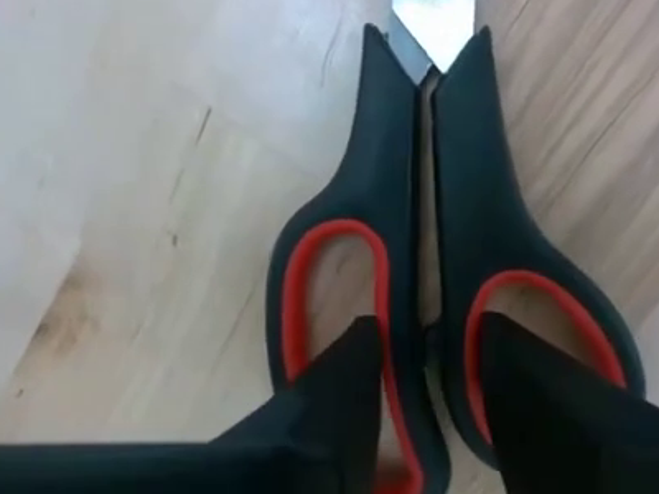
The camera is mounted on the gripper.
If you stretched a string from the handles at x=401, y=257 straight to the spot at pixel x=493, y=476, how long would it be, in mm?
58 millimetres
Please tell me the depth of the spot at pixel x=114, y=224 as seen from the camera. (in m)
0.127 metres
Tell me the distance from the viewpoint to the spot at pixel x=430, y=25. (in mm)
104 millimetres
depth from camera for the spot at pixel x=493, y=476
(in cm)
12.0 centimetres
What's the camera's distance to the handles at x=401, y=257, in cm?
10.7 centimetres
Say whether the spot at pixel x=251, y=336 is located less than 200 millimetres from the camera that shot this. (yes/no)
yes
